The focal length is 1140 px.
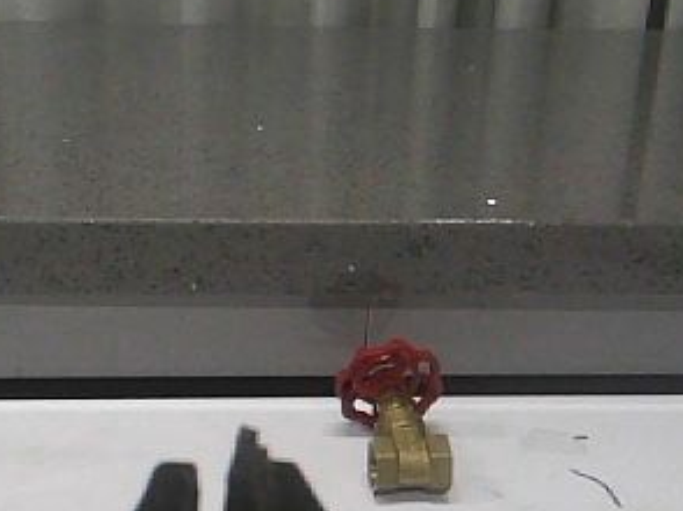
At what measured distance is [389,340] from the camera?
0.588 meters

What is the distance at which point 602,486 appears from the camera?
521 millimetres

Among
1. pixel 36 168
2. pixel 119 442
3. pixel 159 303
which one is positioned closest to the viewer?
pixel 119 442

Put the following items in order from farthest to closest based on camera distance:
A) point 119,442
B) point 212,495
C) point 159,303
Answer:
point 159,303
point 119,442
point 212,495

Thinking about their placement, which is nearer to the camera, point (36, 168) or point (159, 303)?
point (159, 303)

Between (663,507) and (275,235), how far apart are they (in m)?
0.213

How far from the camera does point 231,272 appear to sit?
0.562m

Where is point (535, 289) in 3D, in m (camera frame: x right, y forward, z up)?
(0.097, 0.586, -0.017)

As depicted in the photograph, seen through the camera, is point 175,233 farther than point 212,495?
Yes

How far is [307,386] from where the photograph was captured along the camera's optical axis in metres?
0.592

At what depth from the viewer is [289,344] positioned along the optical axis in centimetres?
58.3

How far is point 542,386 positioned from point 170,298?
20.1cm

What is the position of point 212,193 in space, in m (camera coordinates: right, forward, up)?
(-0.067, 0.590, 0.032)

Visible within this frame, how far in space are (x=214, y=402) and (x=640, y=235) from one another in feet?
0.742

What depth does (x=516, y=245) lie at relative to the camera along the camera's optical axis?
1.882 ft

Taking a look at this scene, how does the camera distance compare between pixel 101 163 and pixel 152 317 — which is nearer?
pixel 152 317

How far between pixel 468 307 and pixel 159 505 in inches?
18.97

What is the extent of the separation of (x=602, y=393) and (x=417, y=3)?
2.119 feet

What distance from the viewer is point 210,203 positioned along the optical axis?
1.891ft

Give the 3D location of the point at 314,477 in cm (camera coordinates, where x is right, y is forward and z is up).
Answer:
(-1.2, 51.0, -10.0)

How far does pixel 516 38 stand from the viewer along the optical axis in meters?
1.116

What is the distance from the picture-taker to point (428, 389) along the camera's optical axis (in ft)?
1.783

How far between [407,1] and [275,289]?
67.5cm
